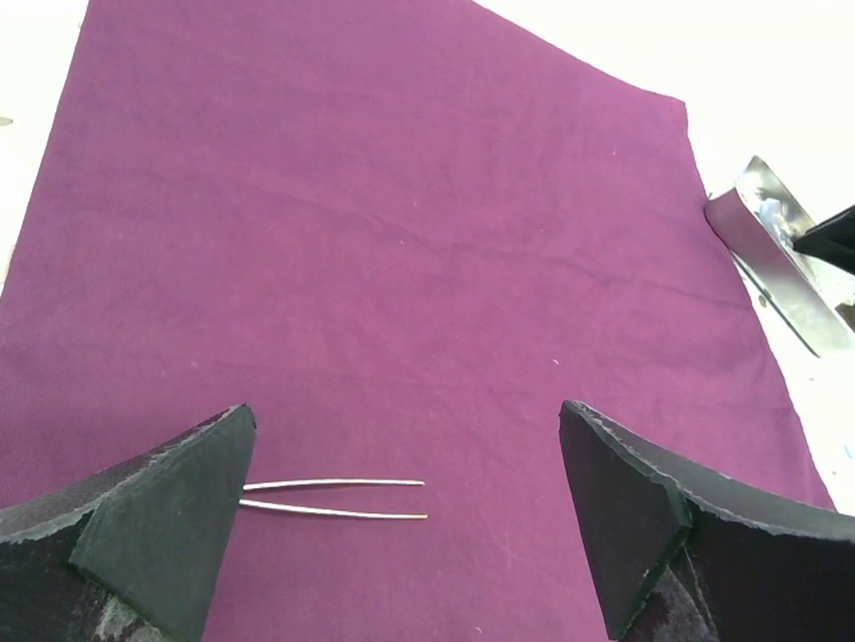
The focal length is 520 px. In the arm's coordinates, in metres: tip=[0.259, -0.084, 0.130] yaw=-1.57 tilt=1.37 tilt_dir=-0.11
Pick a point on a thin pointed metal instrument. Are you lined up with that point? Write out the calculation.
Thin pointed metal instrument: at (262, 487)
Going straight down, the gripper lands at: (293, 487)
Offset right in the image ≈ -0.014 m
Offset up in the image ≈ -0.001 m
Image right, in the arm's axes = (cos(yaw), sin(yaw)) = (cos(-1.57), sin(-1.57)) = (0.001, -1.000)
Image up, in the arm's axes = (-sin(yaw), cos(yaw)) = (1.000, 0.001)
Move = offset right × image right + offset up × image up = -0.014 × (0.001, -1.000) + (-0.001) × (1.000, 0.001) = (-0.001, 0.014) m
Goal = tip + move = (0.259, -0.084) + (-0.001, 0.014) = (0.258, -0.070) m
Length of the move = √((-0.001)² + 0.014²) = 0.014 m
Lined up (within 0.02 m)? 0.014 < 0.02, so yes
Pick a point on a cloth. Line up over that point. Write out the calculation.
Cloth: at (388, 224)
Going straight down, the gripper lands at: (293, 487)
Offset right in the image ≈ 0.040 m
Offset up in the image ≈ 0.172 m
Image right, in the arm's axes = (cos(yaw), sin(yaw)) = (cos(-1.57), sin(-1.57)) = (0.001, -1.000)
Image up, in the arm's axes = (-sin(yaw), cos(yaw)) = (1.000, 0.001)
Move = offset right × image right + offset up × image up = 0.040 × (0.001, -1.000) + 0.172 × (1.000, 0.001) = (0.172, -0.040) m
Goal = tip + move = (0.259, -0.084) + (0.172, -0.040) = (0.431, -0.124) m
Length of the move = √(0.172² + (-0.040)²) = 0.177 m
Lined up already (within 0.02 m)? 0.177 ≥ 0.02, so no
